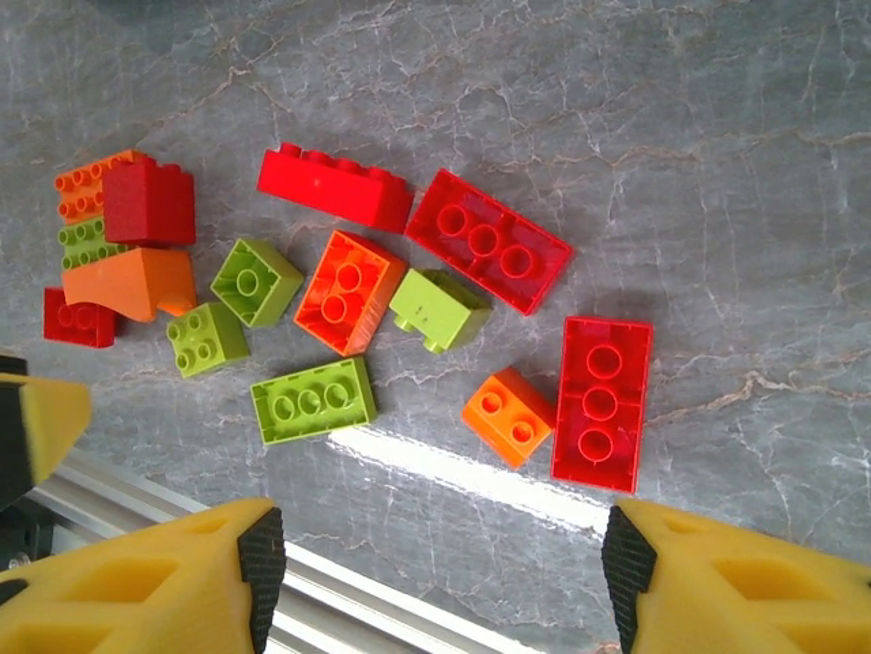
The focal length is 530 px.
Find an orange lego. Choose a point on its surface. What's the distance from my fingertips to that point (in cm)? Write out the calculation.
Where the fingertips would meet: at (443, 522), depth ≈ 9.3 cm
Orange lego: at (506, 412), depth ≈ 20.7 cm
Forward = object depth − fingertip depth = 20.7 − 9.3 = 11.4 cm
Right of the fingertips ≈ 2.5 cm
Down from the fingertips ≈ 0.0 cm
Total distance = √(forward² + right² + down²) = √(11.4² + 2.5² + 0.0²) = 11.7 cm
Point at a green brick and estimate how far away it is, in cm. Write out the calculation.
Location: (328, 398)
Edges: (305, 370), (321, 433)
Apparent size = √((321 − 305)² + (433 − 370)²) = 65 px
True size ≈ 3.2 cm
Depth = focal length × true size / apparent size = 530 × 3.2 / 65 = 26.1 cm
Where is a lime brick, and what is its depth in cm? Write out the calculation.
Location: (433, 305)
Edges: (400, 286), (474, 336)
Apparent size = √((474 − 400)² + (336 − 286)²) = 89 px
True size ≈ 3.9 cm
Depth = focal length × true size / apparent size = 530 × 3.9 / 89 = 23.2 cm
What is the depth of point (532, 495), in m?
0.234
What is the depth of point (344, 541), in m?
0.271
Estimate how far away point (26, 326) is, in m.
0.355
